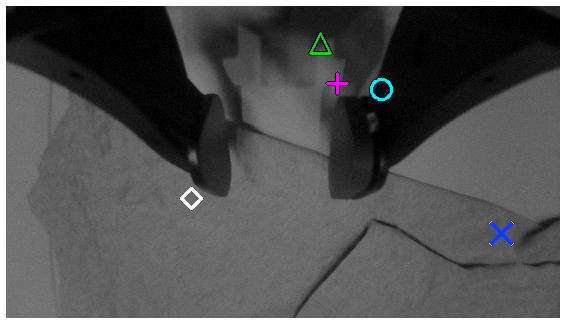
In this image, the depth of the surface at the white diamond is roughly 15 centimetres.
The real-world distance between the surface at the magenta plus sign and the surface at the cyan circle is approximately 7 centimetres.
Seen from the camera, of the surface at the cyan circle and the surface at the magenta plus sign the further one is the surface at the magenta plus sign.
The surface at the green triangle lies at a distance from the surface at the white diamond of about 13 centimetres.
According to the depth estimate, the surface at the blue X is 17 centimetres from the camera.
